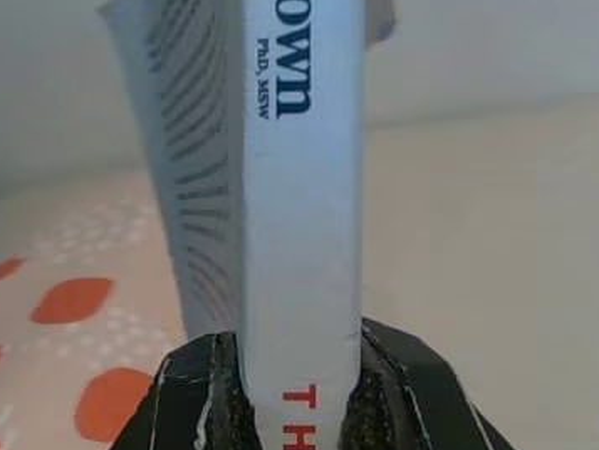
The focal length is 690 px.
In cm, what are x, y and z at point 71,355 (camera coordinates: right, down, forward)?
(-15.7, 9.0, 45.2)

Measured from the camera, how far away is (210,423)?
7.0 cm

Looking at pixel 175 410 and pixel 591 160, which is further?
pixel 591 160

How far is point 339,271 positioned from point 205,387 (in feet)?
0.065

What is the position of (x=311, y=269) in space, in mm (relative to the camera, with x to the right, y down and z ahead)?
(1, 5, 75)

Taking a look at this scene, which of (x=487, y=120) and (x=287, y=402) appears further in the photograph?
(x=487, y=120)

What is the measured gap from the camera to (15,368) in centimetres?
44.7

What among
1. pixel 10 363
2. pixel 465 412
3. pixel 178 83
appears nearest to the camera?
pixel 465 412

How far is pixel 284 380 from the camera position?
7.6 cm

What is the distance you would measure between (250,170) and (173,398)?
0.087 ft

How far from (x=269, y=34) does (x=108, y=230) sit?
55.5cm

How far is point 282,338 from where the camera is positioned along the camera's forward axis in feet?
0.247

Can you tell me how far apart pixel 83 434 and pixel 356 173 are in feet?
1.226

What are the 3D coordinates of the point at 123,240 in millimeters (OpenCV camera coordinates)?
(-153, 14, 582)

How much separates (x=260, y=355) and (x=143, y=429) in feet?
0.050

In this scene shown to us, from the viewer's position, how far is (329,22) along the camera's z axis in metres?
0.074

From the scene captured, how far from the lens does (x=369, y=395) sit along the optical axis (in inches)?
3.02

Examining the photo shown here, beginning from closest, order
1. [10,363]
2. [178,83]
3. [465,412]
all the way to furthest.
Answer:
1. [465,412]
2. [178,83]
3. [10,363]

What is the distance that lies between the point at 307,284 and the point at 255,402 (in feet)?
0.047

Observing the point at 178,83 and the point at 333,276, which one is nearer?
the point at 333,276

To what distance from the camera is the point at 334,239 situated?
0.075m

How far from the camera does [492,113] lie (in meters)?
0.968

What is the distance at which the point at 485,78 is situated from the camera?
3.133ft
